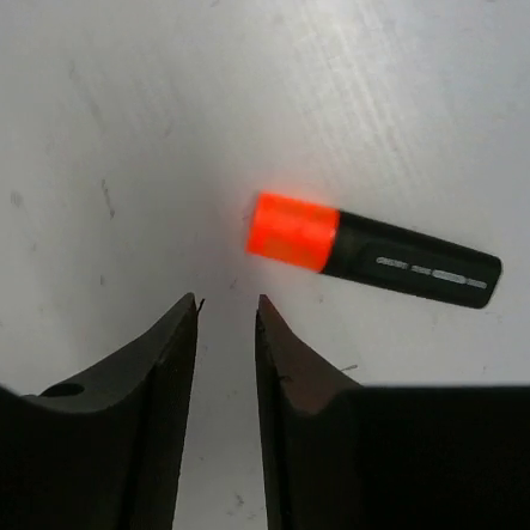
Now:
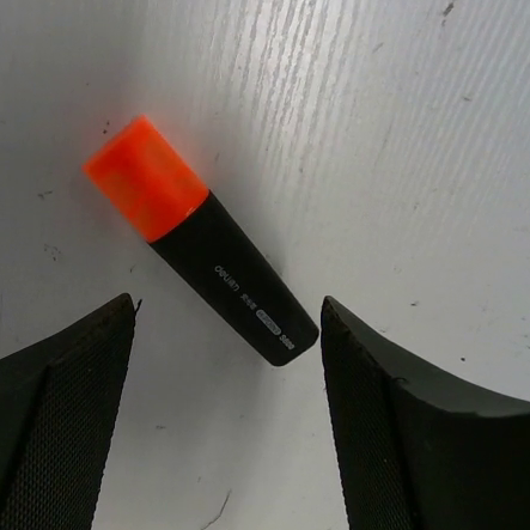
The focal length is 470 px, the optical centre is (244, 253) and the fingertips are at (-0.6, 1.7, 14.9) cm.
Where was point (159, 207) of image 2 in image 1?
[310, 246]
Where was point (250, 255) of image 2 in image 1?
[402, 236]
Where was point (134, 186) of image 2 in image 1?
[283, 242]
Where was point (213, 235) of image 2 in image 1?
[360, 239]
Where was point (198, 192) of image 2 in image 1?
[329, 218]
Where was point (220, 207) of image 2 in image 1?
[353, 217]
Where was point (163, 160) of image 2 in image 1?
[293, 213]
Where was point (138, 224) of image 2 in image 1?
[304, 264]
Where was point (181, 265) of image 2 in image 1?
[352, 274]
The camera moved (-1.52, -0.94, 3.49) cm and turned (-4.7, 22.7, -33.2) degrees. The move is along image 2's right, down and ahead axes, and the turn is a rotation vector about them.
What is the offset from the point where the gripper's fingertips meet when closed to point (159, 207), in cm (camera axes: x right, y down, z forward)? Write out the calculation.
In image 1: (310, 246)
Lens distortion: small
With the camera's turn undone = (310, 246) rotated by (4.7, -22.7, 33.2) degrees = (135, 193)
Disparity in x = 135 - 159 = -24 px
Pixels from centre = 135 - 244 = -109 px
Depth = (focal length · move right - pixels from centre · move ahead) / disparity = (470 · (-1.52) - (-109) · 3.49) / (-24) = (-714.4 - (-380.41)) / (-24) = -333.99 / (-24) = 13.9 cm
Right of the camera = (x - centre x) · depth / focal length = (159 - 244) · 13.9 / 470 = -2.5 cm
Down from the camera = (y - centre y) · depth / focal length = (207 - 253) · 13.9 / 470 = -1.4 cm
From the fingertips = (right, down, depth) - fingertips = (-2.5, -1.4, 13.9) - (-0.6, 1.7, 14.9) = (-1.9, -3.1, -1.0) cm
Would the fingertips close on that exact spot? no
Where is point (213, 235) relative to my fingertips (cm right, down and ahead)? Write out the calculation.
In image 1: (360, 239)
Lens distortion: small
With the camera's turn undone = (360, 239) rotated by (4.7, -22.7, 33.2) degrees = (181, 215)
Disparity in x = 181 - 213 = -32 px
Pixels from centre = 181 - 244 = -63 px
Depth = (focal length · move right - pixels from centre · move ahead) / disparity = (470 · (-1.52) - (-63) · 3.49) / (-32) = (-714.4 - (-219.87)) / (-32) = -494.53 / (-32) = 15.5 cm
Right of the camera = (x - centre x) · depth / focal length = (213 - 244) · 15.5 / 470 = -1.0 cm
Down from the camera = (y - centre y) · depth / focal length = (235 - 253) · 15.5 / 470 = -0.6 cm
From the fingertips = (right, down, depth) - fingertips = (-1.0, -0.6, 15.5) - (-0.6, 1.7, 14.9) = (-0.4, -2.3, 0.6) cm
Would the fingertips close on that exact spot? no
